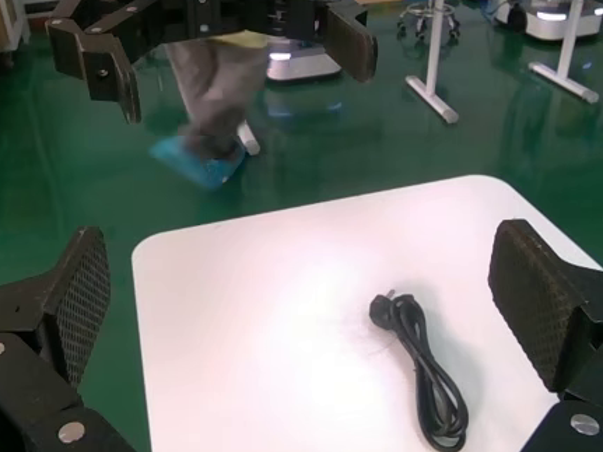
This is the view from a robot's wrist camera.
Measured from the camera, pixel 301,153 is 2.7 m away.
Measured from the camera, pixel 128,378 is 1.6 m away.
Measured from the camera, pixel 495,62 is 3.5 m away.
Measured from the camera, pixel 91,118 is 3.0 m away.
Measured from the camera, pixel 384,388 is 0.6 m away.
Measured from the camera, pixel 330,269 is 0.8 m away.
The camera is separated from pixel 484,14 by 4.2 m.
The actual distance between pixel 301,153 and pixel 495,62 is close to 1.5 m.
